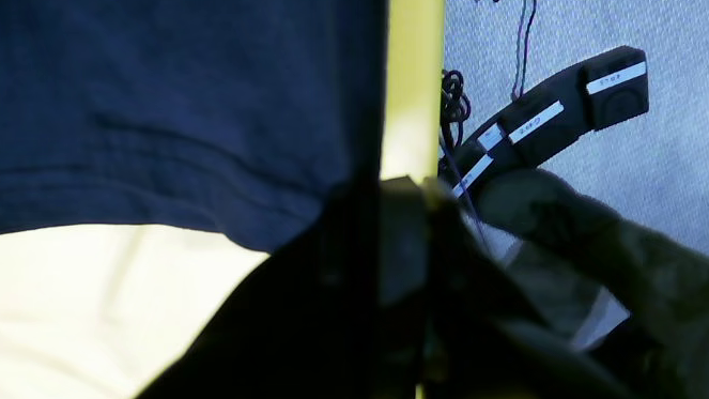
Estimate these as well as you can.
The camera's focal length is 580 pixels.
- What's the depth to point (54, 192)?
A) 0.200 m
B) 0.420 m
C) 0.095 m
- A
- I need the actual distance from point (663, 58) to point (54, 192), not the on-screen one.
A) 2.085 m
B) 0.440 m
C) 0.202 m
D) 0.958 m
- D
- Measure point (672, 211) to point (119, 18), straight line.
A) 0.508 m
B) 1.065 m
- B
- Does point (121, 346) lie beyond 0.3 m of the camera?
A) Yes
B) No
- B
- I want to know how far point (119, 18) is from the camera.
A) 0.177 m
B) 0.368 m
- A
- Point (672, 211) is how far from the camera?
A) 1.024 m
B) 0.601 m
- A
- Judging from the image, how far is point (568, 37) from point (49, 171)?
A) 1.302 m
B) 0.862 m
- B
